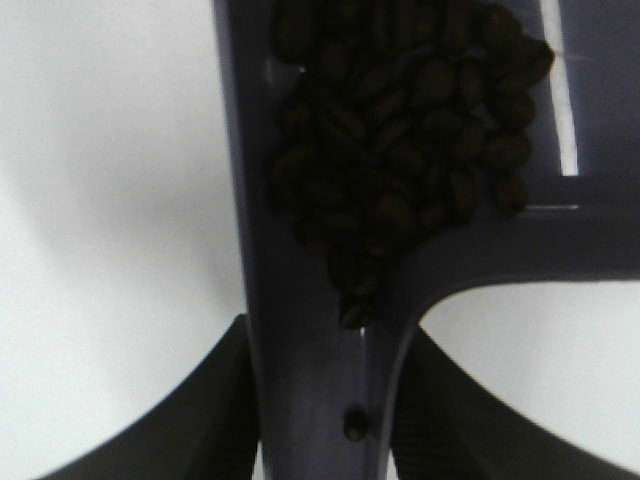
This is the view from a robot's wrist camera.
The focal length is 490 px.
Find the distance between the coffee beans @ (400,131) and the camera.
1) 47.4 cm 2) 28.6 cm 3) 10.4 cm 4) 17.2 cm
3
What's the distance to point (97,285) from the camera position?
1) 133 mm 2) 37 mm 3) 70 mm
1
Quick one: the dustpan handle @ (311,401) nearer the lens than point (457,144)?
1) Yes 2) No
2
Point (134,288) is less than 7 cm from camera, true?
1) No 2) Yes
1
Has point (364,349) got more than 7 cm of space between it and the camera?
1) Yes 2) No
1
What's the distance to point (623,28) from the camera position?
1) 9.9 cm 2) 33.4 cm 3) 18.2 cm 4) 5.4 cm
1
